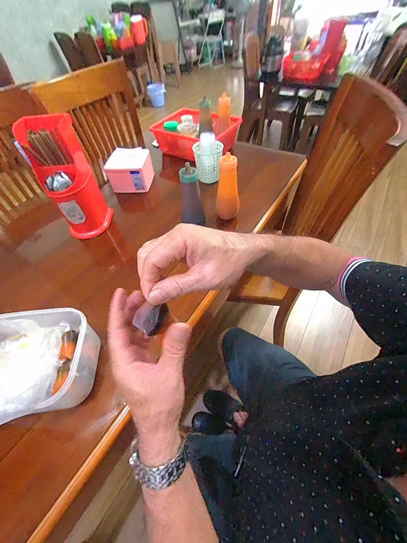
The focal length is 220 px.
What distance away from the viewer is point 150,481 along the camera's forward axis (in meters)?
0.222

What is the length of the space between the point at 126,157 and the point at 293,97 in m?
2.123

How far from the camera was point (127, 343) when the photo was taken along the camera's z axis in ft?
0.815

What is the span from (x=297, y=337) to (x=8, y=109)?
1.476 metres

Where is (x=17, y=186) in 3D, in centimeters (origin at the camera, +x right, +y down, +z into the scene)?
(-73.8, -33.7, 88.8)

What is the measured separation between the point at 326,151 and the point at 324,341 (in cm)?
106.5

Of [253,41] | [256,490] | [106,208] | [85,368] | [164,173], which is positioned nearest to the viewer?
[256,490]

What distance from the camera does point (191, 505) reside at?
246 millimetres

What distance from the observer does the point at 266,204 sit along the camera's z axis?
3.858 feet

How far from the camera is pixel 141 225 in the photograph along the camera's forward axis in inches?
35.68

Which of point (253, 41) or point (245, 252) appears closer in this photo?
point (245, 252)

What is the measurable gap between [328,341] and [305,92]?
229.4 centimetres

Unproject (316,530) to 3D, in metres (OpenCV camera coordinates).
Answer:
(0.091, 0.210, 0.181)

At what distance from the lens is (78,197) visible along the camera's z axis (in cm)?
58.2

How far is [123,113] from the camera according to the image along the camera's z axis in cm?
97.7

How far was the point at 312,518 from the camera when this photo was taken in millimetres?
189

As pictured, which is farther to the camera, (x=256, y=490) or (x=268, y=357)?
(x=268, y=357)

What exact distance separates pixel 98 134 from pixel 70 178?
55.0 centimetres

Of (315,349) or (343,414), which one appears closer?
(343,414)

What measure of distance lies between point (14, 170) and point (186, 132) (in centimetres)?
67.1

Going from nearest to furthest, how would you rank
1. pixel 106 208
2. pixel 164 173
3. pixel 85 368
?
pixel 85 368 < pixel 106 208 < pixel 164 173

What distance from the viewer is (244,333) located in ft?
2.278

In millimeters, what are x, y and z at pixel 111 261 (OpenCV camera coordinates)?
(-335, -37, 818)
